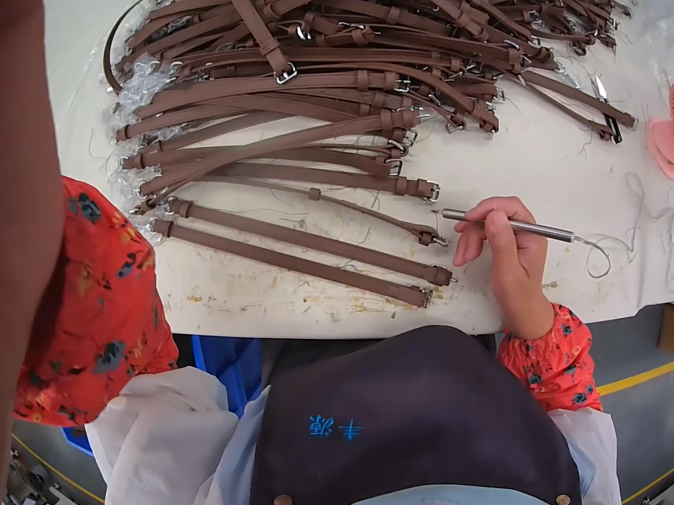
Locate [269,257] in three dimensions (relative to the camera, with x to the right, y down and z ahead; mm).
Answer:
(-75, 5, 337)

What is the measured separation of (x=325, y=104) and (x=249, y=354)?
2.330ft

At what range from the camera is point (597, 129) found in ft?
0.914

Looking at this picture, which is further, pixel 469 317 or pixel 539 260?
pixel 469 317

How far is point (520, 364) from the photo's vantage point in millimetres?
277

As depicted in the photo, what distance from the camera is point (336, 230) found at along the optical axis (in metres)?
0.329

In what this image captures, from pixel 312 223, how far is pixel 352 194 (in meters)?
0.052

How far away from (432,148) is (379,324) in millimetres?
201

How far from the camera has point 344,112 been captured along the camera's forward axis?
0.305 meters

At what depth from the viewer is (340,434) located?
193 mm

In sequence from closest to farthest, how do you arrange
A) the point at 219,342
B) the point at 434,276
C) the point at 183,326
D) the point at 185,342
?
1. the point at 434,276
2. the point at 183,326
3. the point at 185,342
4. the point at 219,342

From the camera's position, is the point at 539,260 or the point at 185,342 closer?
the point at 539,260

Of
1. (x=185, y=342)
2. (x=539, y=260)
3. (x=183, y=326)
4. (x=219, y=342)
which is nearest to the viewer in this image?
(x=539, y=260)

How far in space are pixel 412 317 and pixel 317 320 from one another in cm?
10.4

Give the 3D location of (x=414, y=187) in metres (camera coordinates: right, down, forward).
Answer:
(0.079, -0.068, 0.308)

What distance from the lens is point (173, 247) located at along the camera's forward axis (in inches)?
13.64

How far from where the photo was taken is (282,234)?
33.4 centimetres

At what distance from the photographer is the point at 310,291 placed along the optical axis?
1.098ft

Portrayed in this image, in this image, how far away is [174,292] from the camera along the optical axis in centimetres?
34.7

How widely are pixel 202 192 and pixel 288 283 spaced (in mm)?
147

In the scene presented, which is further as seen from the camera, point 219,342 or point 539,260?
point 219,342

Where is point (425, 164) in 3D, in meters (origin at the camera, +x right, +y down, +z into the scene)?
(0.094, -0.096, 0.315)

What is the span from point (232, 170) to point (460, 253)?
255 mm
